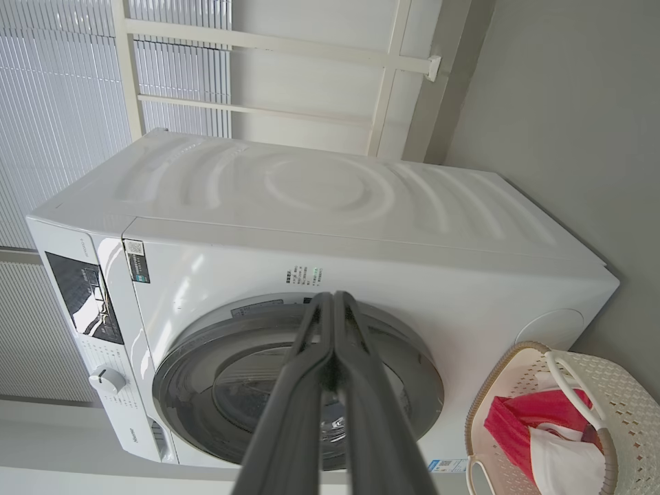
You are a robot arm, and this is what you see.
Input: Tell me how far into the scene the spot at pixel 16,229 sits, measured from the camera. In cm, please.
Output: approximately 149.2 centimetres
Input: How far apart, point to point, are the spot at pixel 20,346 and the spot at pixel 16,229 (cm)?
Output: approximately 74.4 centimetres
Input: Which is the more faraway one, the spot at pixel 416,117 or the spot at pixel 67,246?
Output: the spot at pixel 416,117
